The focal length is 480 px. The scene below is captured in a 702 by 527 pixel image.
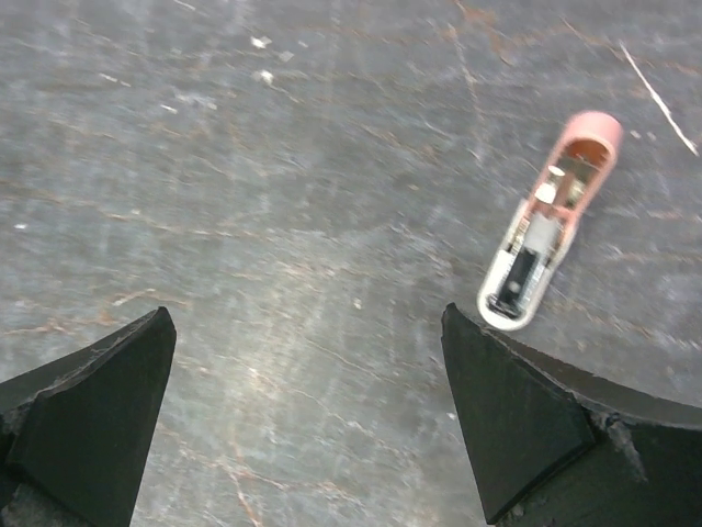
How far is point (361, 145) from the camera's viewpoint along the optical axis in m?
0.29

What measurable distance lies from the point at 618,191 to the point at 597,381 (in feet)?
0.64

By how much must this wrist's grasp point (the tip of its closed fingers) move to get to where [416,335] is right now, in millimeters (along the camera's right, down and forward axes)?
(50, 23, 121)

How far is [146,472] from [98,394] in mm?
249

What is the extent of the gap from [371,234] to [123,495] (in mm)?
200

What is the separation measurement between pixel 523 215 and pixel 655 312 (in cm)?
8.2

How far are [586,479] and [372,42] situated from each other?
0.28m

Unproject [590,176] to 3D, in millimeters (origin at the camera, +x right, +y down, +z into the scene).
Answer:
(99, -36, 205)

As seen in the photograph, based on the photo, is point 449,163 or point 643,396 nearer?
point 643,396

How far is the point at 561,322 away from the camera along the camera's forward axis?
25.5cm

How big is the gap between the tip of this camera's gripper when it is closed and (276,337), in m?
0.14

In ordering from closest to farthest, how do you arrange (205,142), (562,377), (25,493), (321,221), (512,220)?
(25,493), (562,377), (512,220), (321,221), (205,142)

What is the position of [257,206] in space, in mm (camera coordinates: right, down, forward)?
(-60, -36, 299)

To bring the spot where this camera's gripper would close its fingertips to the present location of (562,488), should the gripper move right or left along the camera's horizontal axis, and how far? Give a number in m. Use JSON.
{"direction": "right", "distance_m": 0.049}

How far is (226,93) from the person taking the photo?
311 mm

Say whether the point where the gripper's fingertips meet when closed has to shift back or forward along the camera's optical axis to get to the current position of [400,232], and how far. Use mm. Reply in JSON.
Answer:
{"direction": "forward", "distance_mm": 128}

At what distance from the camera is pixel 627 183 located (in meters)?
0.25

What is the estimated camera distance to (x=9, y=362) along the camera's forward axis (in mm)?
333

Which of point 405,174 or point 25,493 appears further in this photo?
point 405,174

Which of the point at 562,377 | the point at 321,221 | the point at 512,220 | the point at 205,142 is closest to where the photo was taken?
the point at 562,377

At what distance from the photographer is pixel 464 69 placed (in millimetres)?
277

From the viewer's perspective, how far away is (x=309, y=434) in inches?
10.95

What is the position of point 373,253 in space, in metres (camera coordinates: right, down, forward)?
(0.013, -0.006, 0.280)

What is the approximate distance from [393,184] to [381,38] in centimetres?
9.1

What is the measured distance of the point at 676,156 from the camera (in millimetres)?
250

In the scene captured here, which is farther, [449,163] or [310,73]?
[310,73]

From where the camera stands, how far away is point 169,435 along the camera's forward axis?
298 mm
